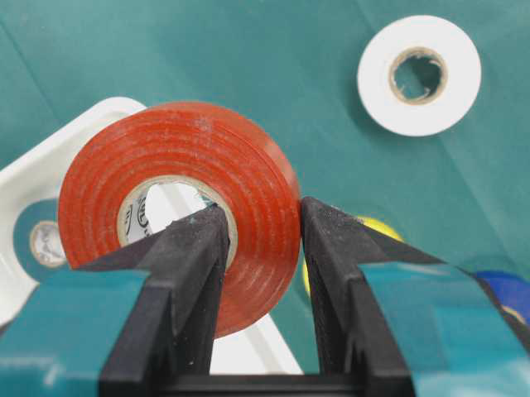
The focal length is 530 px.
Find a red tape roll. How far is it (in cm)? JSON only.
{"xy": [203, 142], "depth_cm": 14.3}
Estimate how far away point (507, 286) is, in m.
0.344
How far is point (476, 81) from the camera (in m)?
0.330
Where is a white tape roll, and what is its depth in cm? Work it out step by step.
Location: (433, 37)
Endpoints: (358, 76), (480, 76)
Span in the image = 480 - 358 = 122 px
Actual span ≈ 7.6 cm
Depth = focal length × actual span / span in the image = 530 × 7.6 / 122 = 33.0 cm
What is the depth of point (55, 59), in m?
0.416
